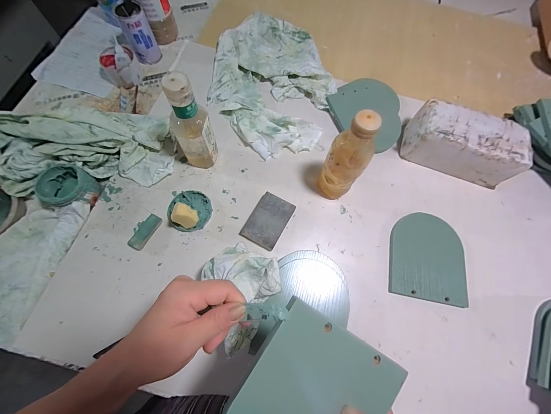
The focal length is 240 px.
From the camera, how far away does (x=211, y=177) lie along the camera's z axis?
1.707 feet

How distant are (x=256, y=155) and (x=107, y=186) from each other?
309 millimetres

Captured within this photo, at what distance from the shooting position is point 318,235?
1.612 ft

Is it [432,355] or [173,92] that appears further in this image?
[432,355]

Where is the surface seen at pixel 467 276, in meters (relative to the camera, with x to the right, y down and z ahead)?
(0.377, 0.136, 0.477)

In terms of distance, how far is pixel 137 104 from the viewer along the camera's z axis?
1.921 ft

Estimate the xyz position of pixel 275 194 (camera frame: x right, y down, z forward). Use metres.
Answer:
(0.001, -0.025, 0.499)

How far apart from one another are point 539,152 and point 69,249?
998 mm

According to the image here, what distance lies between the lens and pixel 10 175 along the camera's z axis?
433 millimetres

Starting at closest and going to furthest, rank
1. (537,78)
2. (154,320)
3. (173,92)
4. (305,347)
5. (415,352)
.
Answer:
1. (154,320)
2. (305,347)
3. (173,92)
4. (415,352)
5. (537,78)

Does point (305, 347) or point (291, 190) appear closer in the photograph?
point (305, 347)

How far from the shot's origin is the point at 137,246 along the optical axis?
0.45 m

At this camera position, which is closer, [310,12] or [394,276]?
[394,276]

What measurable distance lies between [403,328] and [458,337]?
10.0 cm

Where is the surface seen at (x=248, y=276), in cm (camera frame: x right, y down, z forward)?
(-4.2, 10.8, 37.8)

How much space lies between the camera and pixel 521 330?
456 mm

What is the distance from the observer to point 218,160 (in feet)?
1.75

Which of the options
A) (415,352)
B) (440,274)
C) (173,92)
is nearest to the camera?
(173,92)

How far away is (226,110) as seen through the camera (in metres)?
0.57

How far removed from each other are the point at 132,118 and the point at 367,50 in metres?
0.65

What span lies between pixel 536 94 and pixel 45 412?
1.13 meters

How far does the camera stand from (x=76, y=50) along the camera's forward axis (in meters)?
0.64

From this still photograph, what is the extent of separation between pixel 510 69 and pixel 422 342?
2.661 ft
